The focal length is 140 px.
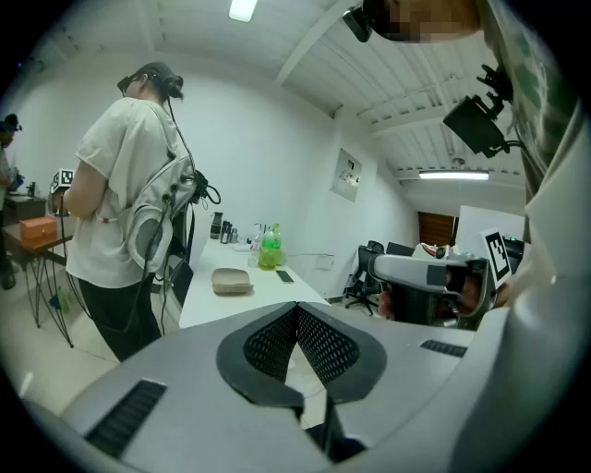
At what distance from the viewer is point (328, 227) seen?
1.73 m

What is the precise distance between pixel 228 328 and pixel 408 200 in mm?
4806

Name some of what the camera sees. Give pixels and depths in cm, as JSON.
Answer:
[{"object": "case", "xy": [232, 282], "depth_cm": 57.1}]

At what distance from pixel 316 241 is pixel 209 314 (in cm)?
143.6

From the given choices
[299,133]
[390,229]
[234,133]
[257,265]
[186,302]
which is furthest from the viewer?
[390,229]

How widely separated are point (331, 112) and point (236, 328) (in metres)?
2.52

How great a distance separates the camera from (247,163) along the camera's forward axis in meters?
1.31

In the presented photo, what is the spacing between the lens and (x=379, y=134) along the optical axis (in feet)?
5.69

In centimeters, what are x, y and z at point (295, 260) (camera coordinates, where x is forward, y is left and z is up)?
(161.2, -0.4, -29.8)

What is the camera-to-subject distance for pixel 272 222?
5.165 feet

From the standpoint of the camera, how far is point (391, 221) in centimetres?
295.3

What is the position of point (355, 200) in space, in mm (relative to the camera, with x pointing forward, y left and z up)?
(1894, -871, 487)

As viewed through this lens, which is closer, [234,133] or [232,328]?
[232,328]

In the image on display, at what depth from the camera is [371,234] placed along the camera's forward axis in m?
2.60

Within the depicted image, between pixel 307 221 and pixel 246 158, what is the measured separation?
1.02 metres

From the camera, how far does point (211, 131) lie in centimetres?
106.1

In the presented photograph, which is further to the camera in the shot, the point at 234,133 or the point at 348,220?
the point at 348,220

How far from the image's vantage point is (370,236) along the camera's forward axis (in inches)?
102.38
